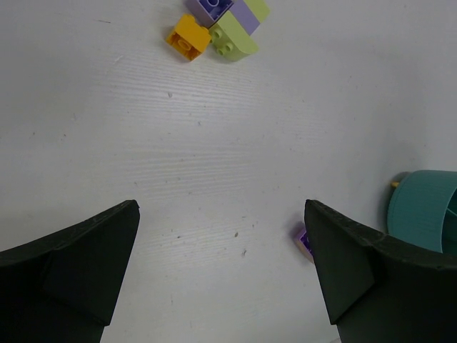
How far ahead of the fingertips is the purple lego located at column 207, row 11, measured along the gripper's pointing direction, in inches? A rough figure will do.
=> approximately 8 inches
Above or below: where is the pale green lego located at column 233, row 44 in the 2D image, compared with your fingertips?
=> above
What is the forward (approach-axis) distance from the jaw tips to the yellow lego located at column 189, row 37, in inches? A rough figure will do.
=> approximately 7 inches
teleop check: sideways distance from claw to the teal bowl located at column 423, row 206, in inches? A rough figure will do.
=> 11 inches to the right
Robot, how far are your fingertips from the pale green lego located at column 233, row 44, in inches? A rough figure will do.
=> approximately 7 inches
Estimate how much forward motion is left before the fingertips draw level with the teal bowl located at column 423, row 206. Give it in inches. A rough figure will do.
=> approximately 5 inches
